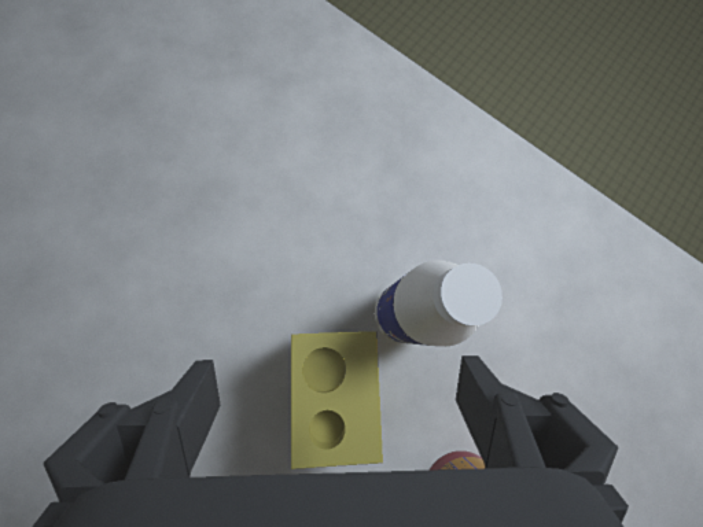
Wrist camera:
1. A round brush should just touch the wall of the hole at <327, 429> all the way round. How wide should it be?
2 centimetres
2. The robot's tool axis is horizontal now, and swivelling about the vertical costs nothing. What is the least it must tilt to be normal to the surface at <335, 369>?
89 degrees
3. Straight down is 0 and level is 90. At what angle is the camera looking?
12 degrees
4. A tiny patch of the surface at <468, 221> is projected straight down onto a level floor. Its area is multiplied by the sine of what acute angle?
90 degrees
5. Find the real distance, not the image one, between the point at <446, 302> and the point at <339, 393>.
10 centimetres
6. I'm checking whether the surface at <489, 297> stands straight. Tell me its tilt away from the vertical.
90 degrees
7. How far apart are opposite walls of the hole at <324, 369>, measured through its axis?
3 centimetres
